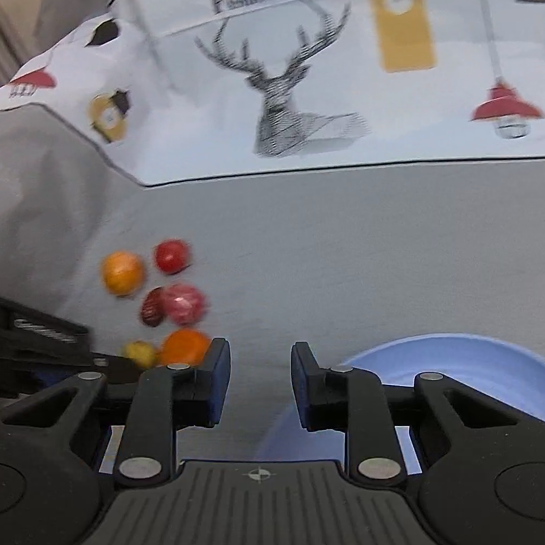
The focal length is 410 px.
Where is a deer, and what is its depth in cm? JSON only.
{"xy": [286, 130], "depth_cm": 43.1}
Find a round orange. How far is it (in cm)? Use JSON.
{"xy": [124, 272], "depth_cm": 33.3}
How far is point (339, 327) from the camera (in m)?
0.268
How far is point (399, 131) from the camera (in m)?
0.382
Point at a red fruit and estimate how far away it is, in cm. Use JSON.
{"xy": [172, 255], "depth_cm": 33.8}
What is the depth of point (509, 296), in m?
0.237
